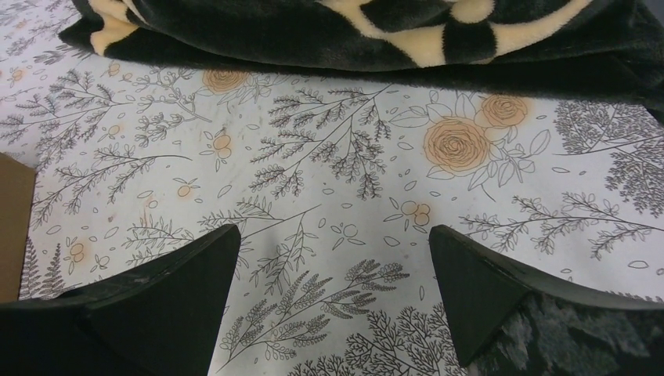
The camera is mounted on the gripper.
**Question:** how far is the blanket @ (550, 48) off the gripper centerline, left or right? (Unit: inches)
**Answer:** 5.2 in to the right.

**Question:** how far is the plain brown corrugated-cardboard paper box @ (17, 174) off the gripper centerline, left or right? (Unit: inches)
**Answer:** 8.8 in to the left.

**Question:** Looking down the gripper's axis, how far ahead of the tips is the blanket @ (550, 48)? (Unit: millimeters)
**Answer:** 118 mm.

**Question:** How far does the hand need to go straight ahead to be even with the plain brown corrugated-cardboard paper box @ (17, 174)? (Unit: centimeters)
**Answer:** 7.9 cm.

